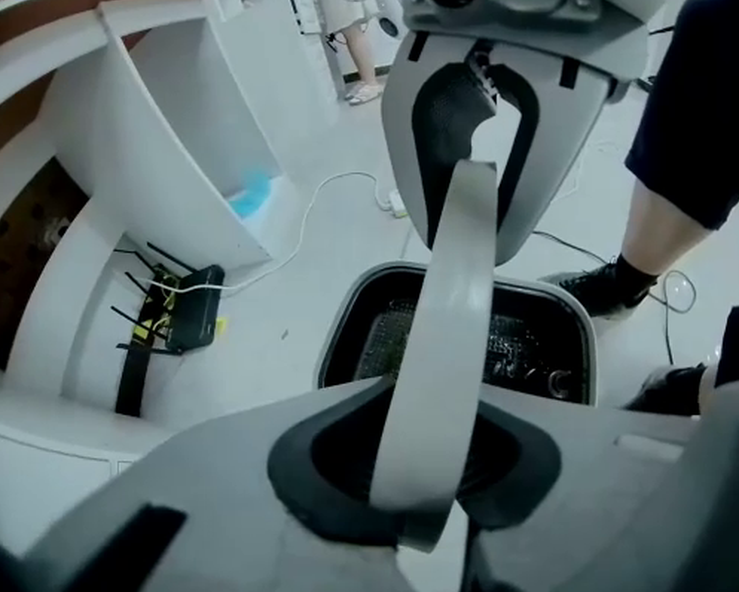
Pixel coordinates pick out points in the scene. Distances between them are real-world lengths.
<question>Checking: how far is the spot at pixel (472, 219) from the spot at pixel (199, 256)?</question>
<answer>81.1 cm</answer>
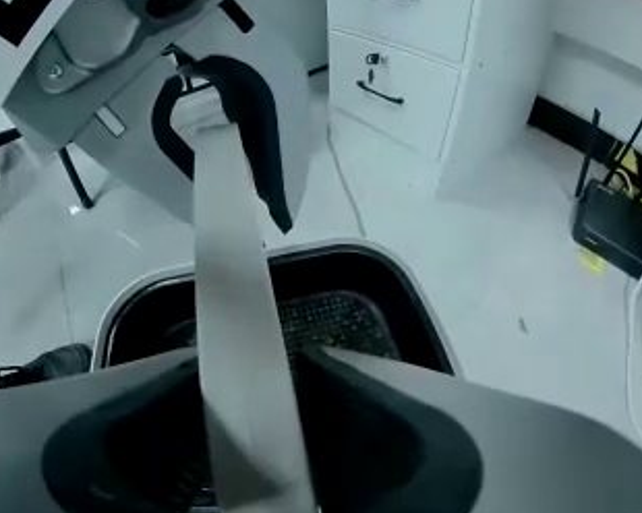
<question>Checking: how far is the spot at pixel (431, 77) from the spot at pixel (454, 253)?</question>
<answer>30.7 cm</answer>
